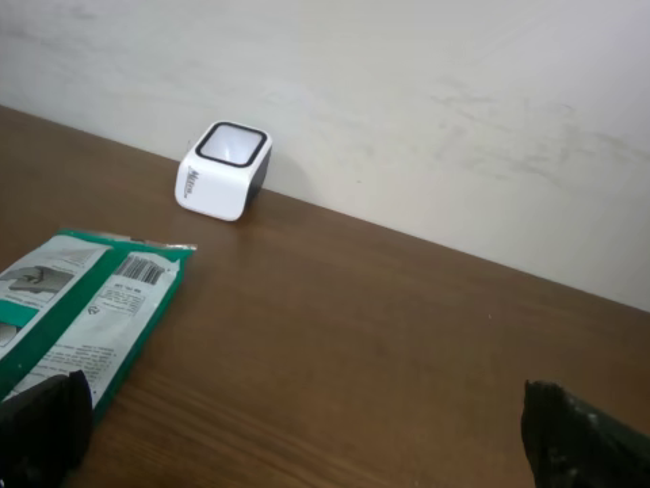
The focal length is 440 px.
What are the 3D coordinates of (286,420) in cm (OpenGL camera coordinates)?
(-2.7, -12.3, -30.5)

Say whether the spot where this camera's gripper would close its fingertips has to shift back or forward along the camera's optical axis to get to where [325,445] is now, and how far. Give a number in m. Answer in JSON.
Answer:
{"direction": "forward", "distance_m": 0.201}

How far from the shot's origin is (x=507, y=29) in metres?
0.512

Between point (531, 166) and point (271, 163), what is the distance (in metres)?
0.347

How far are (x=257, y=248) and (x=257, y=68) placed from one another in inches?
10.28

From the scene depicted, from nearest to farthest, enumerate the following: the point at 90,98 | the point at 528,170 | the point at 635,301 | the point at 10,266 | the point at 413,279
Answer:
the point at 10,266 → the point at 413,279 → the point at 528,170 → the point at 635,301 → the point at 90,98

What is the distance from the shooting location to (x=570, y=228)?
1.929 ft

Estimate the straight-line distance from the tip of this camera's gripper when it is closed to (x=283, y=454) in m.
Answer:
0.213

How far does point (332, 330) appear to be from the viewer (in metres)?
0.407

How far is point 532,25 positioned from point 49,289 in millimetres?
557

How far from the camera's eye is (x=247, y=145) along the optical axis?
1.843 feet

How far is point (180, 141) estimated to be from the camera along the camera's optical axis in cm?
66.1

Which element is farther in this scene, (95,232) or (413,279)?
(413,279)

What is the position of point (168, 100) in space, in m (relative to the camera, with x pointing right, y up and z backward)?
(-0.234, 0.213, -0.639)

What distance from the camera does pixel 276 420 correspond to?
0.993 feet

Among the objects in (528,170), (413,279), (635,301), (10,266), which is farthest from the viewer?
(635,301)

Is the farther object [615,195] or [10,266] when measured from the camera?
[615,195]

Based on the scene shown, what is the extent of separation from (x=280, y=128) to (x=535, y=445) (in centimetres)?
57.4

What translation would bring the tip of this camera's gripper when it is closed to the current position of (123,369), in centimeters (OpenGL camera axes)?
(-13.3, -5.3, -20.1)

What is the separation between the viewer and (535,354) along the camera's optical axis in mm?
454

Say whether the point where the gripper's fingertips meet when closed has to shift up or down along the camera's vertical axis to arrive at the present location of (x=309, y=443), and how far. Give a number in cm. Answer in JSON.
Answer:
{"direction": "down", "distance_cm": 9.9}

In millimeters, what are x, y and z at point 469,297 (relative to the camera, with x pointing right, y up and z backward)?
(166, -62, -521)

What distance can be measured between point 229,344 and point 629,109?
1.674ft

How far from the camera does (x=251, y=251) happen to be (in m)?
0.494

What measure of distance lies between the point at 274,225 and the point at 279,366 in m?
0.246

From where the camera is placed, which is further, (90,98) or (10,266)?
(90,98)

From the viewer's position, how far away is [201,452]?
267 mm
